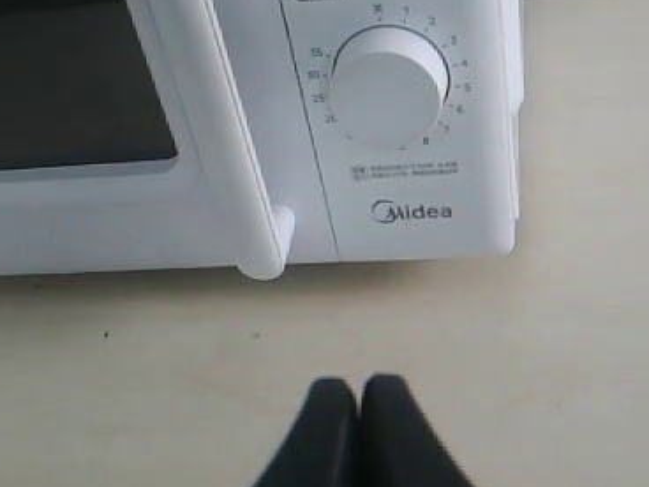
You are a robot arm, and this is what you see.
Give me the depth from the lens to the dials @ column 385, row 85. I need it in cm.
32cm
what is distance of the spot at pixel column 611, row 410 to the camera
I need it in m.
0.32m
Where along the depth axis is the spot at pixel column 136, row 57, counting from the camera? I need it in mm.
350mm
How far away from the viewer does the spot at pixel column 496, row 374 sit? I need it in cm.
35cm
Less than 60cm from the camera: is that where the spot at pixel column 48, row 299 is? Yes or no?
Yes
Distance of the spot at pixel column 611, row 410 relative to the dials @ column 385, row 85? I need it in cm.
15cm
